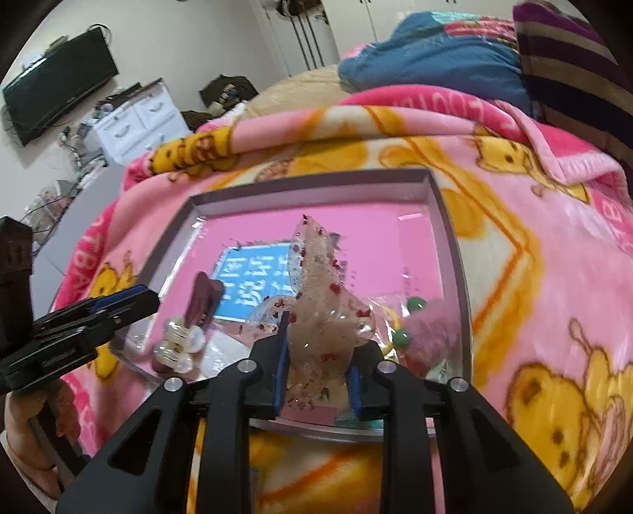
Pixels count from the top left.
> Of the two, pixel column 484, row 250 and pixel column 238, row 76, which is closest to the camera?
Pixel column 484, row 250.
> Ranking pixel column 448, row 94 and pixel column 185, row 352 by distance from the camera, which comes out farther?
Pixel column 448, row 94.
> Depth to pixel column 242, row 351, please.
15.9 centimeters.
